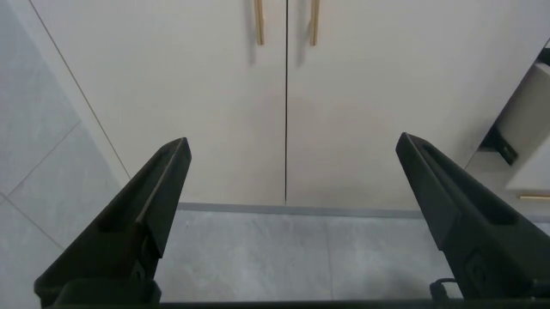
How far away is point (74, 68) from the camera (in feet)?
1.624

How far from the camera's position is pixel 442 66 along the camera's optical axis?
17.53 inches

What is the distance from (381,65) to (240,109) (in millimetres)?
255

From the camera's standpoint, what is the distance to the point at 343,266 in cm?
72.2

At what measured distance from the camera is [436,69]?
449 millimetres

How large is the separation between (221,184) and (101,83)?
322 mm

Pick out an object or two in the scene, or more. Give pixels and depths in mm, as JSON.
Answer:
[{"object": "cabinet doors", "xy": [286, 86], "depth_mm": 494}]

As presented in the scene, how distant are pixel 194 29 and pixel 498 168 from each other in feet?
2.139

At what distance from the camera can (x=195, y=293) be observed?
0.681 metres

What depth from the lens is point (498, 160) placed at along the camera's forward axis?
0.569 metres

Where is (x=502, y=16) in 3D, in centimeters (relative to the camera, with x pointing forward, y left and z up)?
(38.9, -32.0, 19.8)

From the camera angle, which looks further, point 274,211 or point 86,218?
point 274,211

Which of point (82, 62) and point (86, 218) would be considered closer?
point (82, 62)

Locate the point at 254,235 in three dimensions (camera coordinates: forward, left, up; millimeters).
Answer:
(783, 51, -215)

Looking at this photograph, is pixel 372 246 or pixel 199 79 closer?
pixel 199 79

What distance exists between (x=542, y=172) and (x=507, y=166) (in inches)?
3.42

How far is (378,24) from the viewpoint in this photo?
1.334 ft

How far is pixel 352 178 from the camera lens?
2.110 ft
